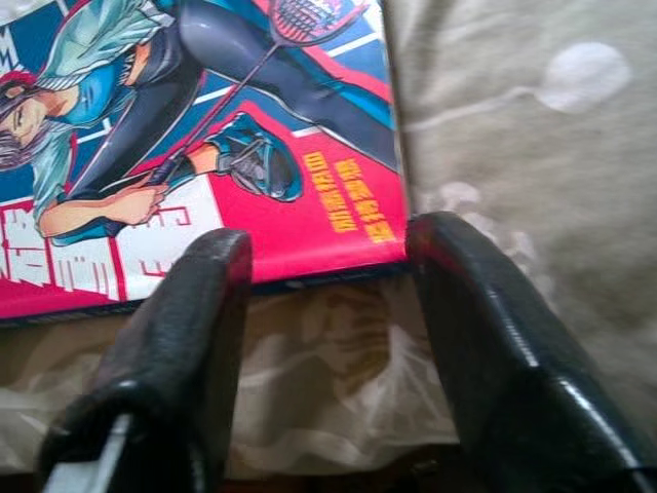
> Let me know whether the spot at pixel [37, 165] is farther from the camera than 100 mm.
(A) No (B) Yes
(B) Yes
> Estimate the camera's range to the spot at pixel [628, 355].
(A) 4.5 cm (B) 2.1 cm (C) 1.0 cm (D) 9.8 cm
(D) 9.8 cm
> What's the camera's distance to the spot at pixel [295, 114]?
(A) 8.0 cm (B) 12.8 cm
(B) 12.8 cm
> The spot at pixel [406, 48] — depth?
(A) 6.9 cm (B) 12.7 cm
(B) 12.7 cm
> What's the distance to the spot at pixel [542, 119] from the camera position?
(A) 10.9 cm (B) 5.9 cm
(A) 10.9 cm
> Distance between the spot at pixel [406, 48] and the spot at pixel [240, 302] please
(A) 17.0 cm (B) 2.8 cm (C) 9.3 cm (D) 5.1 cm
(C) 9.3 cm
